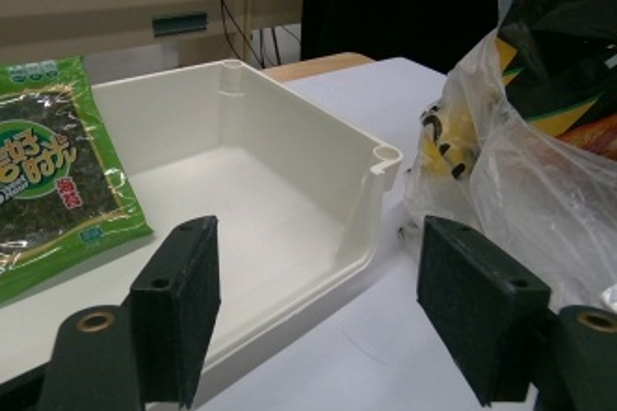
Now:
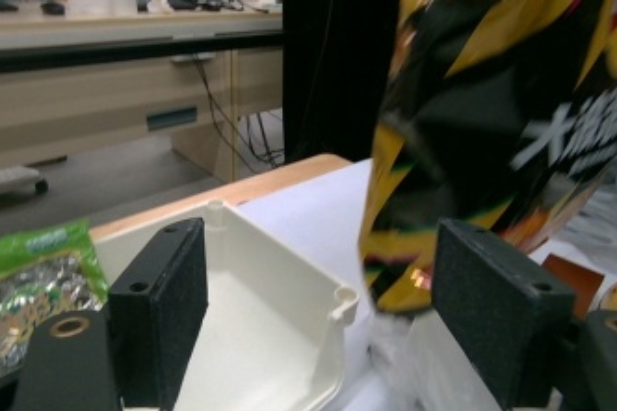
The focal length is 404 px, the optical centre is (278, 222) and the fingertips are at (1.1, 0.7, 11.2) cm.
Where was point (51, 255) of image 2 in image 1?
[38, 89]
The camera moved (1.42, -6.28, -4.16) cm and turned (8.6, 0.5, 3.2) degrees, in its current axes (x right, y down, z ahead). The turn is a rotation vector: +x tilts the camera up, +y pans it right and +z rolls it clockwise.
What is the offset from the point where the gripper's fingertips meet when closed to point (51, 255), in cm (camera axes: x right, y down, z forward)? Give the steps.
Same point in image 1: (38, 89)
Lens distortion: small
Corrected for the turn = (38, 89) rotated by (-8.6, -0.5, -3.2) degrees = (36, 166)
Disparity in y = 166 - 255 = -89 px
Pixels from centre = 166 - 222 = -56 px
Depth = (focal length * move down - pixels from centre * move ahead) / disparity = (404 * (-6.28) - (-56) * (-4.16)) / (-89) = (-2537.12 - 232.96) / (-89) = -2770.08 / (-89) = 31.1 cm
Right of the camera = (x - centre x) * depth / focal length = (51 - 278) * 31.1 / 404 = -17.5 cm
Down from the camera = (y - centre y) * depth / focal length = (255 - 222) * 31.1 / 404 = 2.5 cm
From the fingertips = (right, down, depth) - fingertips = (-17.5, 2.5, 31.1) - (1.1, 0.7, 11.2) = (-18.6, 1.8, 19.9) cm
If I closed now, would that point be between the fingertips? no
